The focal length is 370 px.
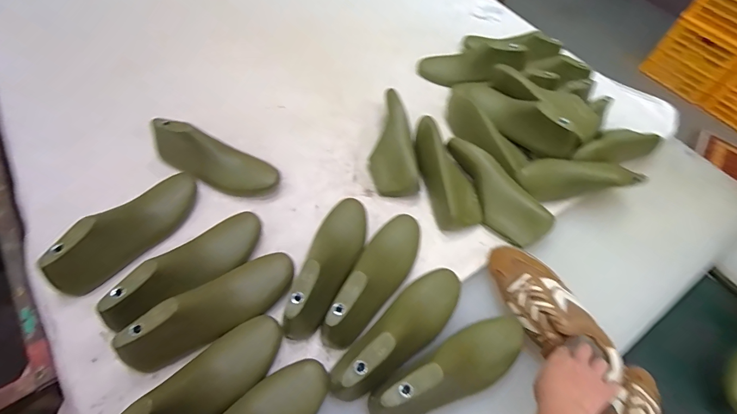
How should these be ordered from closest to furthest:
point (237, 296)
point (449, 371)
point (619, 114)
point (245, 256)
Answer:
point (449, 371), point (237, 296), point (245, 256), point (619, 114)

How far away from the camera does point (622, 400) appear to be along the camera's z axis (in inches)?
21.47

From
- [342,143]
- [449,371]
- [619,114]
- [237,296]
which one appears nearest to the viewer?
[449,371]

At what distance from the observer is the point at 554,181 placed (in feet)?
2.304

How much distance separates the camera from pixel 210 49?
0.919 metres

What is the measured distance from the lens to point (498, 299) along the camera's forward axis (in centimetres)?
62.3

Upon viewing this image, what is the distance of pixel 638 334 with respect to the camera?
0.627m

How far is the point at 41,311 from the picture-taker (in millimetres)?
546

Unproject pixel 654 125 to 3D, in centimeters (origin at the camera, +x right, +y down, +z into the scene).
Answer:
(68.1, -19.4, 88.6)

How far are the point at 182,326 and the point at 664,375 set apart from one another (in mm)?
817

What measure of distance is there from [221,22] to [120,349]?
79.7cm

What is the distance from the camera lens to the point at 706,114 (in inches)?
81.22

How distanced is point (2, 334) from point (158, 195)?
2.800 feet

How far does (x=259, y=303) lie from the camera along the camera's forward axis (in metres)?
0.557

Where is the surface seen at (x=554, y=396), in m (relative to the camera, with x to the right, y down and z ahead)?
(0.212, 0.217, 0.424)

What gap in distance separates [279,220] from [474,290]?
366 mm

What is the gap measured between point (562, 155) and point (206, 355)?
0.716 meters

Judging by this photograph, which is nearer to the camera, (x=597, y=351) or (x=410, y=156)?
(x=597, y=351)

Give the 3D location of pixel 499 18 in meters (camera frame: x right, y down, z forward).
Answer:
(0.405, -0.585, 1.152)

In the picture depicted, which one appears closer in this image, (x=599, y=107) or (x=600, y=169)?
(x=600, y=169)

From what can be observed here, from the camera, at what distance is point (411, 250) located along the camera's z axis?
0.637m

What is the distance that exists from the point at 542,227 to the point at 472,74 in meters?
0.428

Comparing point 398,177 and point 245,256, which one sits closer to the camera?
point 245,256
